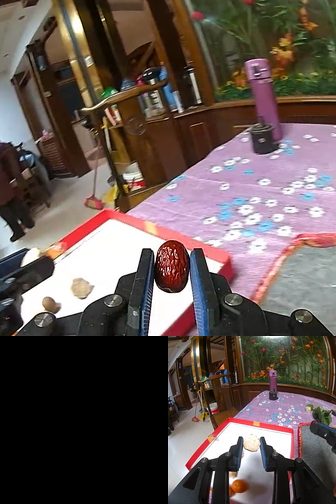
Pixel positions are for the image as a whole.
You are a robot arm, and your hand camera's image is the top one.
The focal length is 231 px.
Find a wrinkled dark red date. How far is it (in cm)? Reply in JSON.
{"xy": [172, 271], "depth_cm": 11.0}
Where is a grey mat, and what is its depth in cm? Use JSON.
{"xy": [333, 325], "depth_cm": 14.4}
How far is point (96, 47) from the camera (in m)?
1.781
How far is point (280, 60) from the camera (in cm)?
101.6
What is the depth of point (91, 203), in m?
2.386
